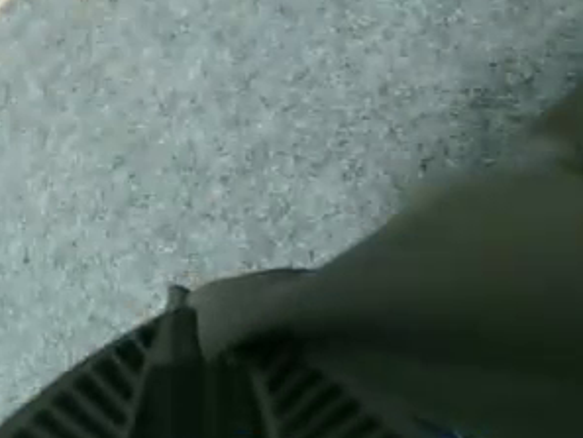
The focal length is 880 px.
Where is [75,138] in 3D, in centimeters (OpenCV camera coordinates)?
(-10.1, -3.8, 40.9)

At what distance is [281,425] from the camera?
0.106 meters

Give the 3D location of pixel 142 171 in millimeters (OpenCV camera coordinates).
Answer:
(-65, -21, 384)

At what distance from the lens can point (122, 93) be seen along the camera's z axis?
0.399m

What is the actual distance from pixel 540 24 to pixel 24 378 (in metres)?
0.263

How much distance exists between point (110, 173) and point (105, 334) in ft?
0.234

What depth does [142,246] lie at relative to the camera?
0.376 meters

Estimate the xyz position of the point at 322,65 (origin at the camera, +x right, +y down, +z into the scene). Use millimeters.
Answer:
(12, -60, 348)

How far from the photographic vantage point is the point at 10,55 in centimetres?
44.4

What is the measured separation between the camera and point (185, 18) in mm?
389

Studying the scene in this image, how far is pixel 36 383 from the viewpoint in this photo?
39.1 centimetres

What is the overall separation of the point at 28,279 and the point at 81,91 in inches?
3.59

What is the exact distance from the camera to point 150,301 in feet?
1.205

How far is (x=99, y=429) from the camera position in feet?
0.340

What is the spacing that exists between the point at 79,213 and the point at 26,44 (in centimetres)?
10.2

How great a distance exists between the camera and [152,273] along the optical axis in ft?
1.214
